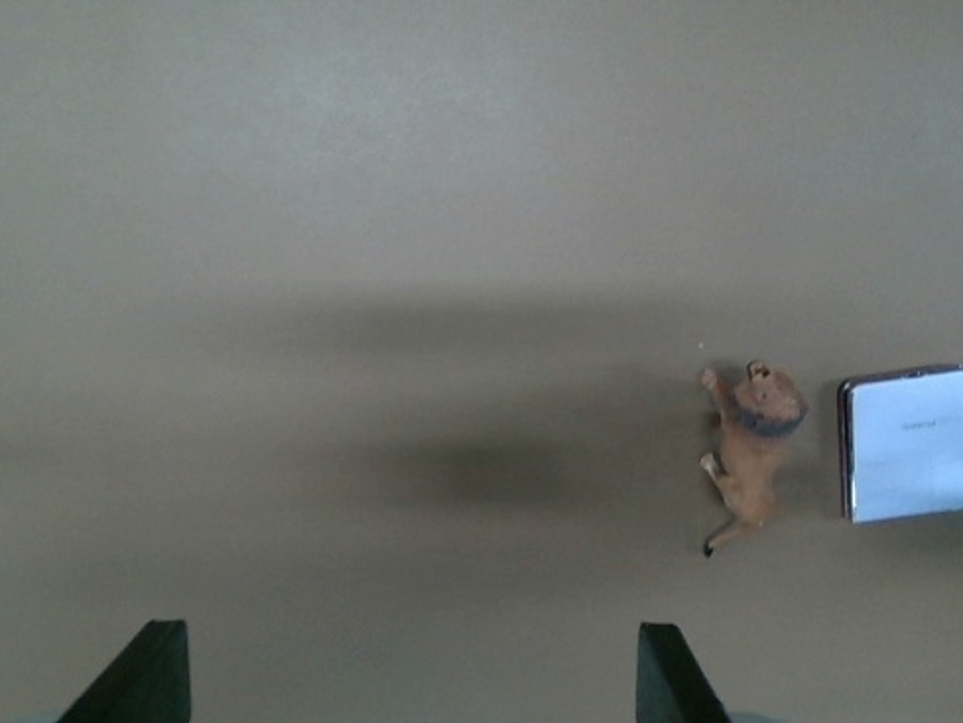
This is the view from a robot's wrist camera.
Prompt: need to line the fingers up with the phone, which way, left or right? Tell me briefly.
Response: Right.

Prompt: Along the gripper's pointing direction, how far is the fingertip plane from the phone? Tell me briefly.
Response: The phone: 27cm.

